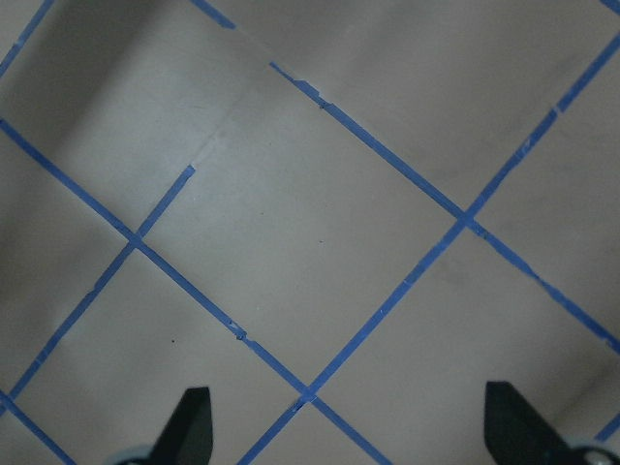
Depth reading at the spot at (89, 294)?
The spot at (89, 294) sits about 494 millimeters away.
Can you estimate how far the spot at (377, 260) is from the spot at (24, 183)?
Estimated: 395 millimeters.
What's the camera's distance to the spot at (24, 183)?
Looks like 497 millimeters.
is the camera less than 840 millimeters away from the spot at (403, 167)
yes
